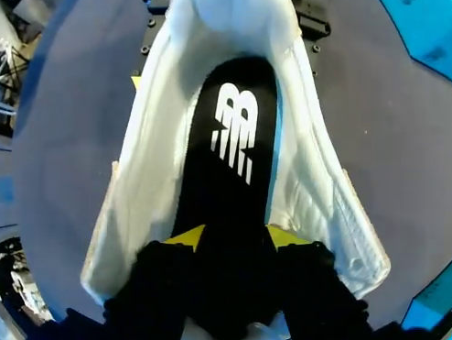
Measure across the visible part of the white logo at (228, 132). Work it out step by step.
True span ≈ 2.4 cm
Edges: (214, 131), (255, 135)
Apparent span = √((255 − 214)² + (135 − 131)²) = 41 px
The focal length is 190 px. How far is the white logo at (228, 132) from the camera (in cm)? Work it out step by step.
Depth = focal length × true span ÷ apparent span = 190 × 2.4 ÷ 41 = 11.1 cm
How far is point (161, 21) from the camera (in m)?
0.10
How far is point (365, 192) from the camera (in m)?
0.16
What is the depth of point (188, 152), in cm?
11.5
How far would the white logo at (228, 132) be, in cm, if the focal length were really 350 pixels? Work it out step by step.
Depth = focal length × true span ÷ apparent span = 350 × 2.4 ÷ 41 = 20.5 cm
